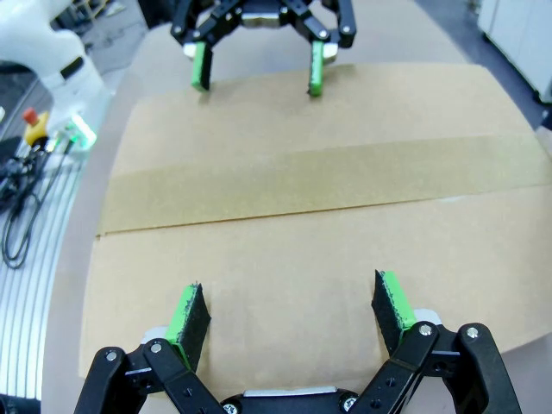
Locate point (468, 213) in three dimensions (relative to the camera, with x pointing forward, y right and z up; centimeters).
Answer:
(15.7, 11.0, 0.0)

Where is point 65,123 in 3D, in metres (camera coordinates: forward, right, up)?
(0.530, -0.440, 0.187)

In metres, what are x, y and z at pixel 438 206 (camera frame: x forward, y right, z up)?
(0.162, 0.092, 0.004)

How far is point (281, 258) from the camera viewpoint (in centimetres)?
15.7

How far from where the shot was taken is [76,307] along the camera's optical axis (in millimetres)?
276

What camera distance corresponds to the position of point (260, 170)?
0.622 ft

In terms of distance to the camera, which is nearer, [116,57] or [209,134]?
[209,134]

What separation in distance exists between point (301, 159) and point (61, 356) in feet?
0.993

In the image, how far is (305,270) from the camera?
0.152 m

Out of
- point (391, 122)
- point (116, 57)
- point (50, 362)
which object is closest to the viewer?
point (391, 122)

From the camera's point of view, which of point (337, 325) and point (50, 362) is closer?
point (337, 325)

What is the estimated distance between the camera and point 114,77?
204.7 centimetres

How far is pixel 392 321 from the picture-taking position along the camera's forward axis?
4.32 inches

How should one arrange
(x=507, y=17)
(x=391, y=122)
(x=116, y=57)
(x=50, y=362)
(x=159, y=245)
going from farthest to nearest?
1. (x=116, y=57)
2. (x=507, y=17)
3. (x=50, y=362)
4. (x=391, y=122)
5. (x=159, y=245)

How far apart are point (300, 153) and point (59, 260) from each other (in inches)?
12.28

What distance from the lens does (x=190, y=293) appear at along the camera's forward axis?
12.7 centimetres

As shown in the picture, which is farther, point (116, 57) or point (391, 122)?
point (116, 57)

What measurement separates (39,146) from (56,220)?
0.870ft

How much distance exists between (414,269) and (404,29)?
1.708 feet

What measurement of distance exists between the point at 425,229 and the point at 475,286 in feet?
0.136

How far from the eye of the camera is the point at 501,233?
14.7cm

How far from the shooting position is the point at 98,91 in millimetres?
542

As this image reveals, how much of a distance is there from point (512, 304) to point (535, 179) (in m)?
0.096
